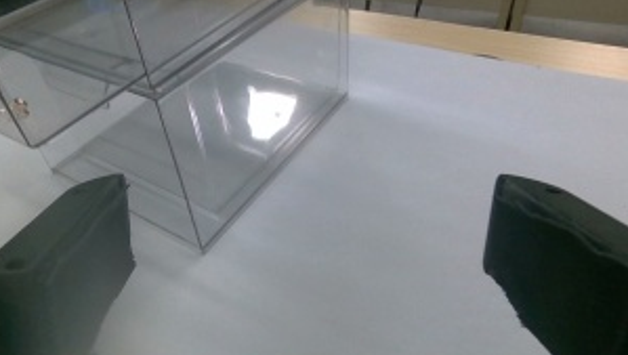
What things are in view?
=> Clear box, white surface, dark gripper fingers.
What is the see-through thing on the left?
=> It is a clear plastic box.
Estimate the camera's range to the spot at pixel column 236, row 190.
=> About 10.7 inches
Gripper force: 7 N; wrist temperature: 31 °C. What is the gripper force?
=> The gripper force is 7 N.
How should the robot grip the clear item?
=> Gently, by its edges.
